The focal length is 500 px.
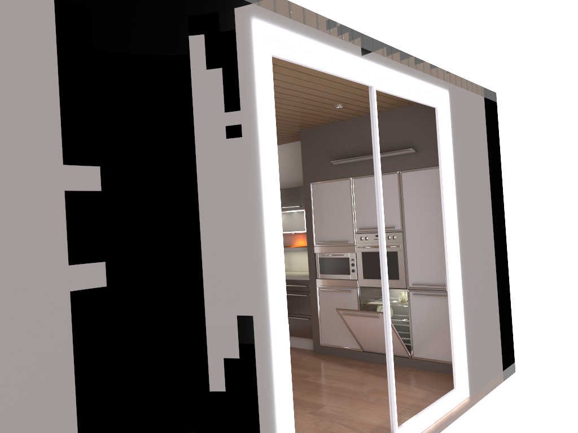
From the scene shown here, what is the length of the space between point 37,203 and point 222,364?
107 cm

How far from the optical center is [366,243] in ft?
18.0

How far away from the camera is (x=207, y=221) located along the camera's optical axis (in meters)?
2.25

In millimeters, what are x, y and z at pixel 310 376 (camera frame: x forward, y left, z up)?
(5116, -216, -1635)

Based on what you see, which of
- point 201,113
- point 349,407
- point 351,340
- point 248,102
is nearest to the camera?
point 201,113

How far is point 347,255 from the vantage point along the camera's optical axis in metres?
5.66

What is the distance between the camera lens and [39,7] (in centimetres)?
175

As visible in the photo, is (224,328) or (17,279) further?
(224,328)

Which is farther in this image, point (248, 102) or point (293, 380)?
point (293, 380)

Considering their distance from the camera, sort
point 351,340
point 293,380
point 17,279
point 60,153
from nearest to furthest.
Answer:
point 17,279 < point 60,153 < point 293,380 < point 351,340

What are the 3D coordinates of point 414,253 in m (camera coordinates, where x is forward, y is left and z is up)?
(5.13, -1.28, -0.38)

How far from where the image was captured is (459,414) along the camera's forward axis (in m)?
4.10

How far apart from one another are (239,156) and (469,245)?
281 cm

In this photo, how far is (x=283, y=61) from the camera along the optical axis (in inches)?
137

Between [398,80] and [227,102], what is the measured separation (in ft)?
5.72

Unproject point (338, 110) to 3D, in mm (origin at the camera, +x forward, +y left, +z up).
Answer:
(5119, -511, 1088)

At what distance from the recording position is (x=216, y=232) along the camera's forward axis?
7.51 feet

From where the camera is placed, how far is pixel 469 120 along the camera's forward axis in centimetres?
462

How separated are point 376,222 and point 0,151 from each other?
4230 mm

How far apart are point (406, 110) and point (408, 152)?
1.47 ft

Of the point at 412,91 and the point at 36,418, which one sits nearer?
the point at 36,418

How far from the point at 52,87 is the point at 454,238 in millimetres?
3430

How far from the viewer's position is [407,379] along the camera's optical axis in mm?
4839
